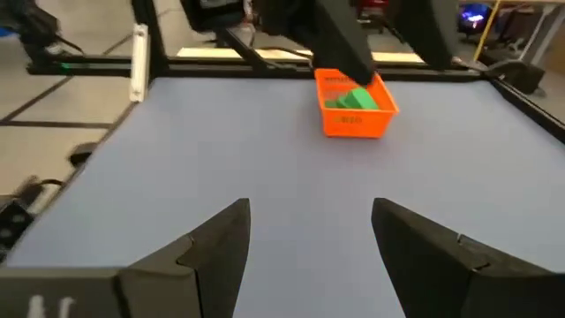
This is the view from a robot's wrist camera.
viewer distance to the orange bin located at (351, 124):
0.432m
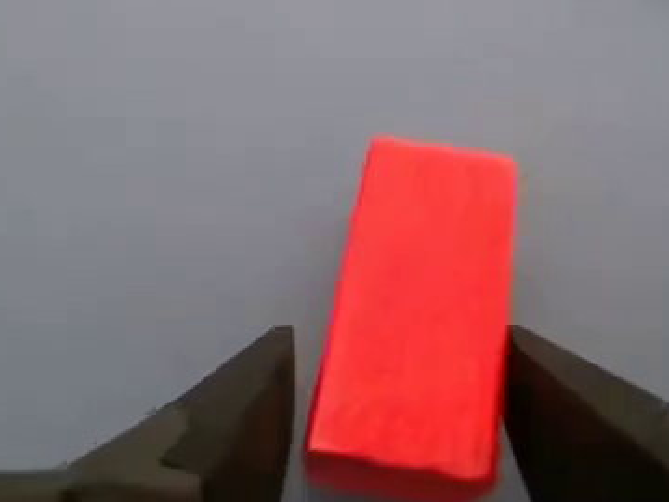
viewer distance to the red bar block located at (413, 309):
0.100m
